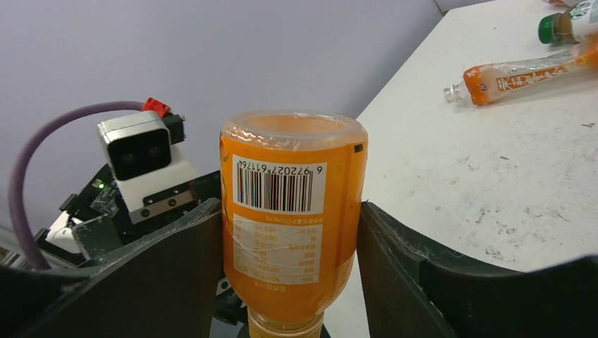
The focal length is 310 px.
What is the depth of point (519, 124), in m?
0.427
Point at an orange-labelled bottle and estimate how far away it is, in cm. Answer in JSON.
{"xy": [293, 151], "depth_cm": 9.6}
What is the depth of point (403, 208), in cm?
48.2
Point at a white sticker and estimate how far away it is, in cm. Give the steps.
Location: (277, 249)
Endpoints: (234, 247), (320, 256)
Size in the image = √((320 − 234)² + (256 − 247)²) = 86 px
Physical size ≈ 3.2 cm
Distance = focal length × physical size / size in the image = 310 × 3.2 / 86 = 11.5 cm
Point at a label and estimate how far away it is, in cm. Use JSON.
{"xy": [580, 15], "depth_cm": 40.6}
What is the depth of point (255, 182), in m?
0.102
